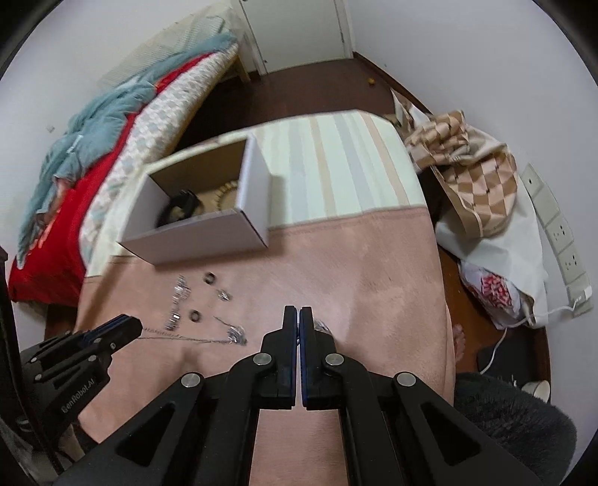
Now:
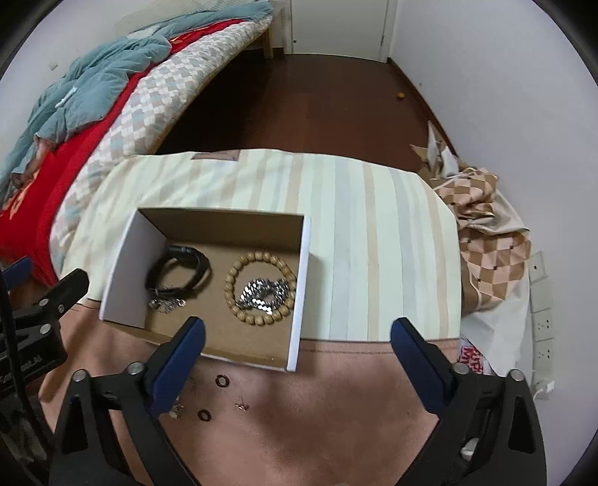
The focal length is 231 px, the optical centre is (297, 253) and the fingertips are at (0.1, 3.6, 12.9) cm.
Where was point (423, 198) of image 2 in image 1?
[359, 120]
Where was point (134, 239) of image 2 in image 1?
[146, 193]
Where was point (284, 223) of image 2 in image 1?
[240, 148]
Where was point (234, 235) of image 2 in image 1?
[214, 178]
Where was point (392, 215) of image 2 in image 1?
[335, 135]
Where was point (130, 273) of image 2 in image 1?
[144, 215]
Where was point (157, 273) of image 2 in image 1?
[165, 219]
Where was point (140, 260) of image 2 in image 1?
[151, 209]
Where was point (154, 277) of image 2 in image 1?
[162, 221]
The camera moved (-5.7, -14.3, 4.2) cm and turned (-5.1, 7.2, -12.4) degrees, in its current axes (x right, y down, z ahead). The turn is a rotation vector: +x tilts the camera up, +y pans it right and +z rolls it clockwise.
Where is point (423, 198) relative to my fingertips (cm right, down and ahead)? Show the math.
Match in image 1: (359, 120)
Lens distortion: too large to triangulate
Estimated depth ≈ 26.1 cm
Right of the camera ≈ 16.3 cm
Down from the camera ≈ -7.1 cm
From the fingertips = (right, down, depth) - fingertips = (16.3, -7.1, 26.1) - (0.1, 3.6, 12.9) = (16.2, -10.7, 13.2) cm
Is that point where the fingertips would close? no
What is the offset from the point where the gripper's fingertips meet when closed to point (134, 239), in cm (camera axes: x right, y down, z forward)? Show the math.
Match in image 1: (146, 193)
Lens distortion: too large to triangulate
Estimated depth ≈ 19.0 cm
Right of the camera ≈ -16.5 cm
Down from the camera ≈ -1.4 cm
From the fingertips = (right, down, depth) - fingertips = (-16.5, -1.4, 19.0) - (0.1, 3.6, 12.9) = (-16.6, -5.0, 6.1) cm
Is that point where the fingertips would close? no
